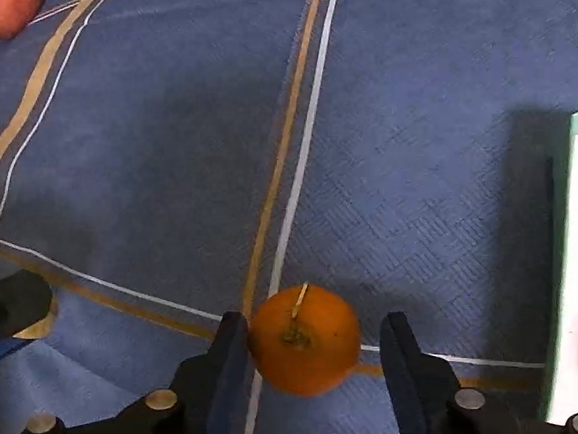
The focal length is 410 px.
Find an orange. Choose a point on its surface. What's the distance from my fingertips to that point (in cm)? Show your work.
Where the fingertips would meet: pixel (313, 330), depth: about 12.9 cm
Orange: pixel (306, 330), depth: about 11.4 cm
Ahead = object depth - fingertip depth = 11.4 - 12.9 = -1.5 cm
Right of the fingertips: about -0.2 cm
Down from the fingertips: about -0.4 cm
Total distance = sqrt(ahead^2 + right^2 + down^2) = sqrt((-1.5)^2 + (-0.2)^2 + (-0.4)^2) = 1.6 cm
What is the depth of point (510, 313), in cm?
12.5
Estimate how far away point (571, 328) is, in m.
0.116
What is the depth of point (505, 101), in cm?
15.2
